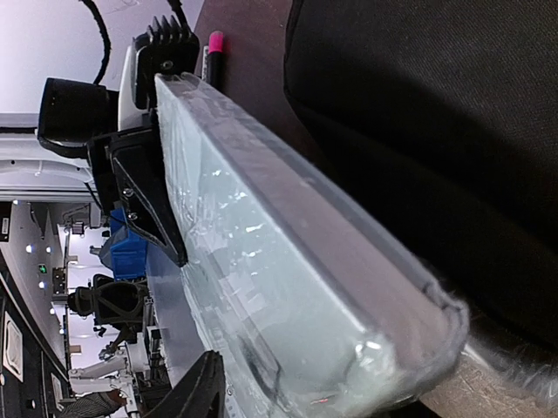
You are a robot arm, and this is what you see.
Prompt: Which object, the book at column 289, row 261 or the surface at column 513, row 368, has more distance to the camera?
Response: The surface at column 513, row 368

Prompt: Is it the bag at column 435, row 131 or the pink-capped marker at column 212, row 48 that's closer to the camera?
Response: The bag

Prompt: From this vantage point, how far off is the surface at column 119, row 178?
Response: 17.3 centimetres

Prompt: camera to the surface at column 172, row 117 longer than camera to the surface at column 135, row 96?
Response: No

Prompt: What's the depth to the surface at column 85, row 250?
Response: 339.5 centimetres

